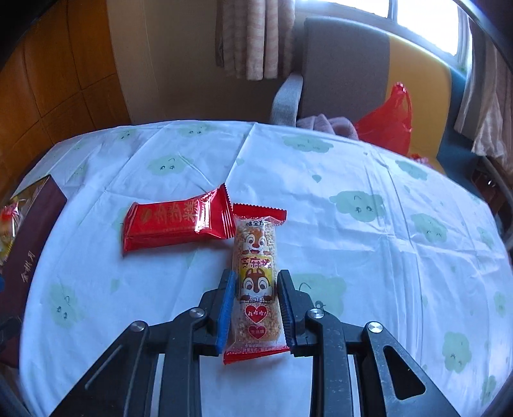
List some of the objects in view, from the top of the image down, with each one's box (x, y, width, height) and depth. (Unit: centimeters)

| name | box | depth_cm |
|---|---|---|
| red plastic bag | [354, 83, 58, 73] | 39.0 |
| purple cloth | [296, 114, 63, 26] | 43.9 |
| red snack packet | [122, 184, 113, 68] | 17.0 |
| red snack packet | [223, 204, 66, 160] | 10.1 |

